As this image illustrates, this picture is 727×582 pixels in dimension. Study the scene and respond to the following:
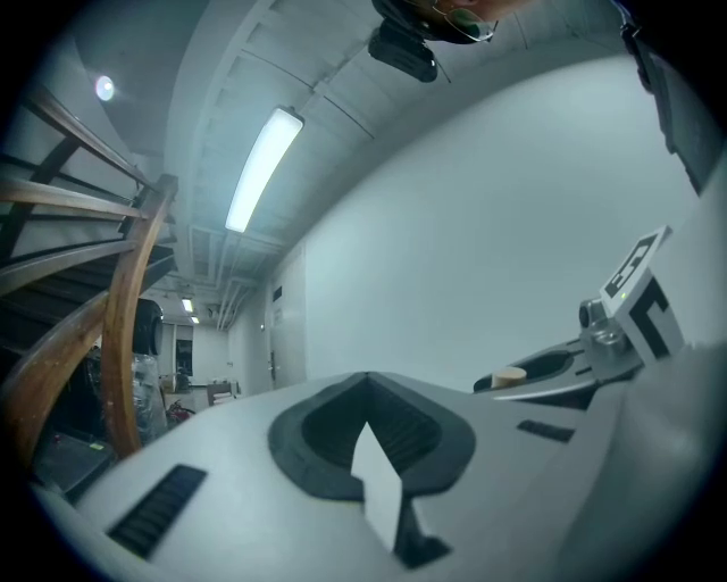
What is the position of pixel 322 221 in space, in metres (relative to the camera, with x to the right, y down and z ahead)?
(-0.255, -0.414, 0.985)

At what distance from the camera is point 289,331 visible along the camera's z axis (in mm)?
1205

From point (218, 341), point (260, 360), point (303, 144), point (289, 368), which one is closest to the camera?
point (303, 144)

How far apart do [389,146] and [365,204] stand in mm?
328

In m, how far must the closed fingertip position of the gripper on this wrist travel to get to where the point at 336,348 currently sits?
0.834

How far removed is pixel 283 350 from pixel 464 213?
1463 millimetres

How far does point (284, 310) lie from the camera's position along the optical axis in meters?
1.250

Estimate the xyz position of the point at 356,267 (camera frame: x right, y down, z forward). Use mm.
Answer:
(-38, -103, 814)

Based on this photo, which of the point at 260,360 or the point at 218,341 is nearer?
the point at 260,360

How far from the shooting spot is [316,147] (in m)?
0.991

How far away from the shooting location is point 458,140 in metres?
0.504

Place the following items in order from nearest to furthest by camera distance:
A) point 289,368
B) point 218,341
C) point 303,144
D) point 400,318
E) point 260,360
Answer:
point 400,318 → point 303,144 → point 289,368 → point 260,360 → point 218,341

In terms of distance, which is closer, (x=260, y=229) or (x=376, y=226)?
(x=376, y=226)

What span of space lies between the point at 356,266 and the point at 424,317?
0.395 meters

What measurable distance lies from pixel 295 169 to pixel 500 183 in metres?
1.294

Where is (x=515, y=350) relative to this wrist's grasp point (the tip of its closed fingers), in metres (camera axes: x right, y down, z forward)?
(0.458, 0.137, 0.302)

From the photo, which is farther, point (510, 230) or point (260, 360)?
point (260, 360)

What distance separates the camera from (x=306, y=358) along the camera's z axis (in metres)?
1.067

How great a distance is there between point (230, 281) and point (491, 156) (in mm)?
2437

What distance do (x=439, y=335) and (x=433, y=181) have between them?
0.590 meters

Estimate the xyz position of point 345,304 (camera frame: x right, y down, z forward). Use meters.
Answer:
(-0.091, 0.075, 0.851)

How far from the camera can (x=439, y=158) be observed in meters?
0.560

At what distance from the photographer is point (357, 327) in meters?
0.802

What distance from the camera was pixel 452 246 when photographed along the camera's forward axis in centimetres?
54.8

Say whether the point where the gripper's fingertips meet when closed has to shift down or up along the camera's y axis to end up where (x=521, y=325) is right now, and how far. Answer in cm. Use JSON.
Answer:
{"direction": "down", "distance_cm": 5.8}

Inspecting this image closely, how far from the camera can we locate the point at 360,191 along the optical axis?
2.643ft

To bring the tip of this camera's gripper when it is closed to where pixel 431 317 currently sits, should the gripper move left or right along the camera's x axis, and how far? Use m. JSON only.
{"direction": "right", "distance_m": 0.234}
